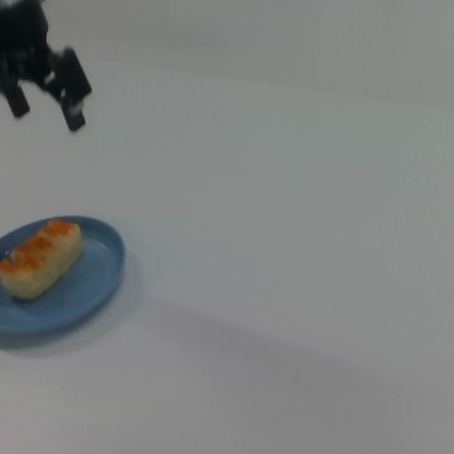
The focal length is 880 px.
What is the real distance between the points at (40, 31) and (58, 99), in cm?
7.8
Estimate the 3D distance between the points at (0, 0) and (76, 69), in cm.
10.9
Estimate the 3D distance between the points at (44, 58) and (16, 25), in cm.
4.9
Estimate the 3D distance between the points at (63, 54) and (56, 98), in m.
0.06
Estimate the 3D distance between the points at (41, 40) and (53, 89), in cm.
5.6
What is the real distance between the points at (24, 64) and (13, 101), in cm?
9.1
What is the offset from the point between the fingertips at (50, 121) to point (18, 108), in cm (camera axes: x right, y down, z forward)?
-4.1, -1.6, 1.3
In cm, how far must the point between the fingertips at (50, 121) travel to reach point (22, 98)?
4.9
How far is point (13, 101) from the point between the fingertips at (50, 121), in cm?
5.0
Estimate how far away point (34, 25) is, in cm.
93.7
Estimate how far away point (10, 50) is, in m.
0.93
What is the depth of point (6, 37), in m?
0.93
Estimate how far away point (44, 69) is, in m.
0.96
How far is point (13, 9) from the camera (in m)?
0.92
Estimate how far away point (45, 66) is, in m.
0.96
